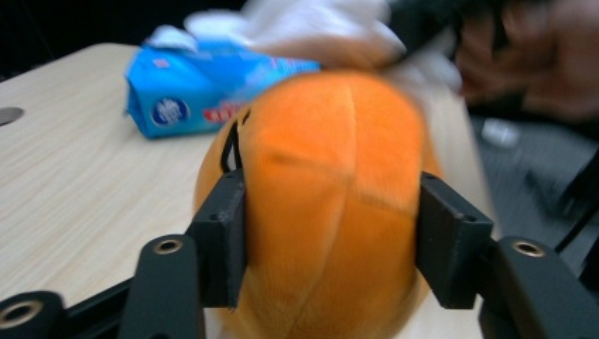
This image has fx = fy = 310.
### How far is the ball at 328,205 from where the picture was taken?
7.7 cm

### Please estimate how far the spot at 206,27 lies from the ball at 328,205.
36.9 cm

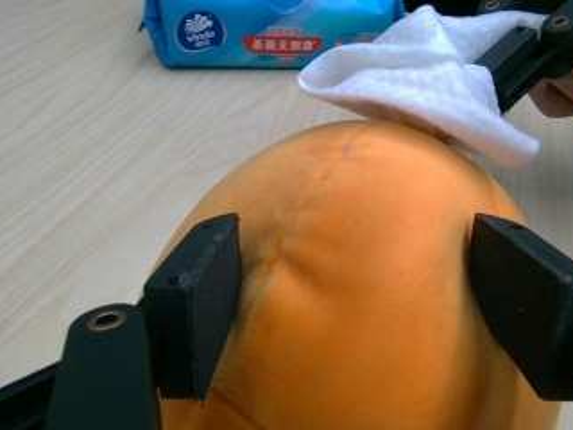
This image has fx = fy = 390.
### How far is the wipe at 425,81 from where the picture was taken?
11.5 cm

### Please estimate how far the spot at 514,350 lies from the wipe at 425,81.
7.9 cm

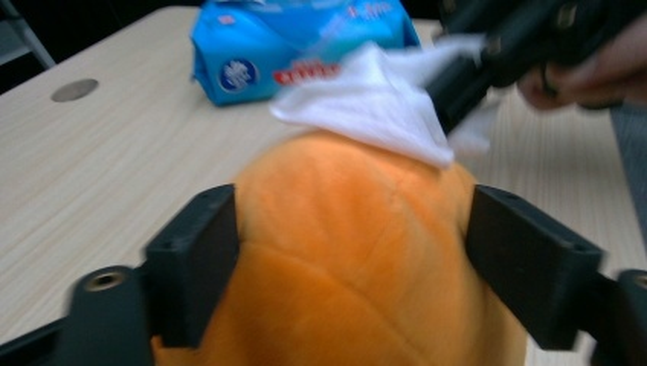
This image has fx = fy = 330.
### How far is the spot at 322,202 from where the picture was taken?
9.0 cm

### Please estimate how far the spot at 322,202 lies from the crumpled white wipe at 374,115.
4.2 cm

